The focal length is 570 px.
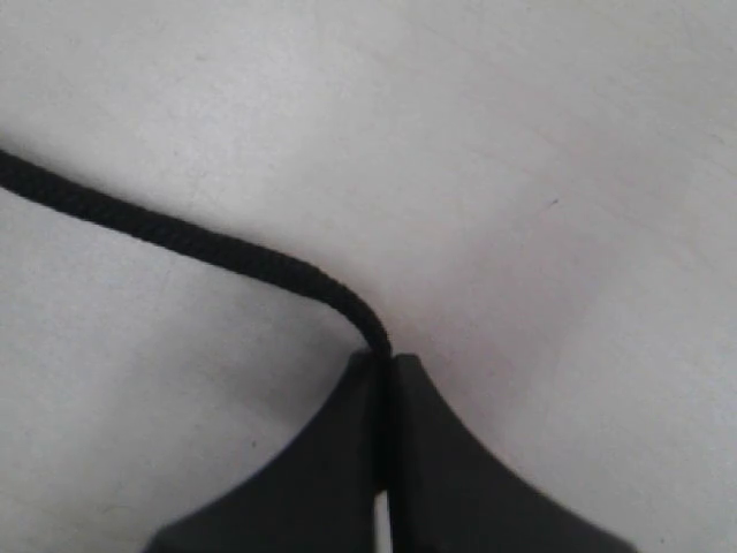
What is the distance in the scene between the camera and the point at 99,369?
0.393ft

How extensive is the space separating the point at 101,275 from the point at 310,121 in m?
0.054

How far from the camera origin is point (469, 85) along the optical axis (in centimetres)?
12.3

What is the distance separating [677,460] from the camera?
5.29 inches

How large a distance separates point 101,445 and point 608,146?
12.7cm

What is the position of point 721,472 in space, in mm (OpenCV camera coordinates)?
(84, 52, 136)

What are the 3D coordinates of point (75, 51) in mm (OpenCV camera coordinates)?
(-58, -41, 115)

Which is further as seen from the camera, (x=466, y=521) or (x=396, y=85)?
(x=396, y=85)

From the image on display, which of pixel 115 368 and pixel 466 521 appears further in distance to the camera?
pixel 115 368

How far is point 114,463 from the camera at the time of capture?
12.1 cm

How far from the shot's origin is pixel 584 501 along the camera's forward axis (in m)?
0.133

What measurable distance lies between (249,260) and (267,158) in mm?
22

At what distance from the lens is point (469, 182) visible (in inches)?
4.91

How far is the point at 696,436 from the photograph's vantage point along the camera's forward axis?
13.4cm

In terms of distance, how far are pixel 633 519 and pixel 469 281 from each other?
6.9 cm

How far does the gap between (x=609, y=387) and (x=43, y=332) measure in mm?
124

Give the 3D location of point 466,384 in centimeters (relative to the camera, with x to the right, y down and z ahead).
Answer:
(2.2, 2.9, 12.8)

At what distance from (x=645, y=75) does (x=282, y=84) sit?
0.262ft

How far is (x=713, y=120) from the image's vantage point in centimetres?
13.0

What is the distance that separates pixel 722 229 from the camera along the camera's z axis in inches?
5.18

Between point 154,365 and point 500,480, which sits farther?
point 154,365
